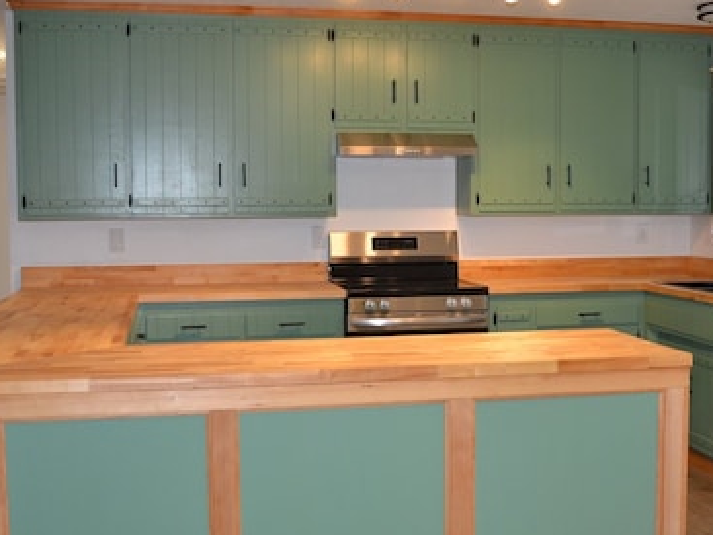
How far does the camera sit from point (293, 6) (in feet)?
17.2

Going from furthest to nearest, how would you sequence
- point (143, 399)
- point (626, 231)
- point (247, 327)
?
1. point (626, 231)
2. point (247, 327)
3. point (143, 399)

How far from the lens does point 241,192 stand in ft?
17.7

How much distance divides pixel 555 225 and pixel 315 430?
11.7ft

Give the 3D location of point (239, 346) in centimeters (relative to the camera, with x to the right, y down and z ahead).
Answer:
(-36, 25, 311)

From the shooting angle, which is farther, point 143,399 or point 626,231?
point 626,231

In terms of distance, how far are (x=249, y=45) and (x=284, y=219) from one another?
1.00 metres

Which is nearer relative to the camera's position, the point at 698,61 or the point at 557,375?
the point at 557,375

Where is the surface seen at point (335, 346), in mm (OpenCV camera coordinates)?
(-65, 245, 3072)

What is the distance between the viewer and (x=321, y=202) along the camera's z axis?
18.0 ft

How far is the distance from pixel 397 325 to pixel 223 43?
176cm

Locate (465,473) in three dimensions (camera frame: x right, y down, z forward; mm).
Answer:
(315, 592, 2819)

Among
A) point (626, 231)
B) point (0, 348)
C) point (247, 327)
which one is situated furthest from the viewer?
point (626, 231)

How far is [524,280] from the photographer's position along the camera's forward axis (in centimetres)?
571

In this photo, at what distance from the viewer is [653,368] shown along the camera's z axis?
2859mm

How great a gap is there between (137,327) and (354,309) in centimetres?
107

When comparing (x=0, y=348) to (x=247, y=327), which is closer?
(x=0, y=348)

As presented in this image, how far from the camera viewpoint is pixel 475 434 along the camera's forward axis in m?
2.82

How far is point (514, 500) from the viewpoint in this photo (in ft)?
9.38

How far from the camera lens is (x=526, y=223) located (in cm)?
598

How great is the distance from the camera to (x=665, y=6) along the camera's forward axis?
5.11m

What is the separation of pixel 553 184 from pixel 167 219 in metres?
2.18

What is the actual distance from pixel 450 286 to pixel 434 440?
2.75 meters
